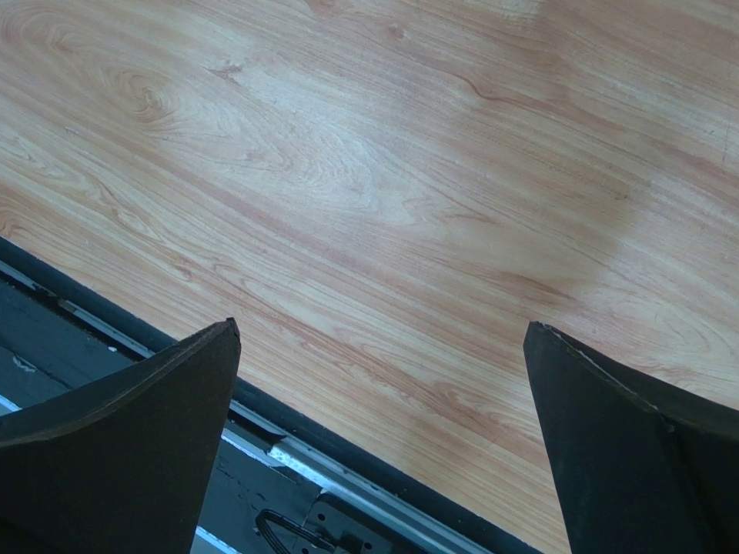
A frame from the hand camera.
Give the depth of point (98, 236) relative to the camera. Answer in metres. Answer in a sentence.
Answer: From where the picture was taken, point (98, 236) is about 0.390 m away.
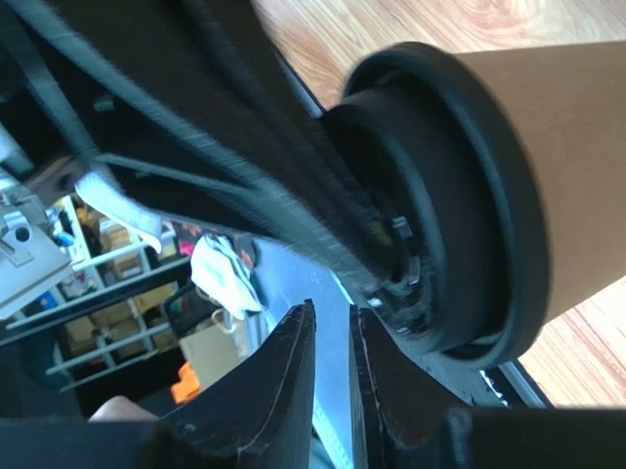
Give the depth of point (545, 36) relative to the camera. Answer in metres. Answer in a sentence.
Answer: From where the picture was taken, point (545, 36) is about 0.217 m away.
